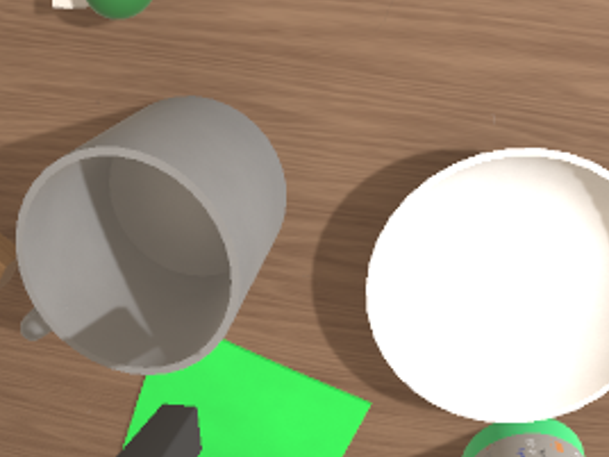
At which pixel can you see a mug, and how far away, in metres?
(151,237), 0.333 metres

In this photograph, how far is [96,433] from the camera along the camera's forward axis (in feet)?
1.268

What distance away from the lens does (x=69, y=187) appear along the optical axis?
28.1 centimetres

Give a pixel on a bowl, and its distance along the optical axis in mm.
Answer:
(516, 285), 312 mm

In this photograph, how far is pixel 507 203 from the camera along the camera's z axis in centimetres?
30.0

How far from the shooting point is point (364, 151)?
30.6 centimetres

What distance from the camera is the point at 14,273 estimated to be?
0.358 m

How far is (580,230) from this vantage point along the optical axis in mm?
299

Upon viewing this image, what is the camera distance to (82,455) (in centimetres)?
39.5

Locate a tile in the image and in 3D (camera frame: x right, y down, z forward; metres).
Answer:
[257, 435], at (-0.025, 0.104, 0.366)

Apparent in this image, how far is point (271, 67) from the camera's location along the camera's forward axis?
11.82 inches
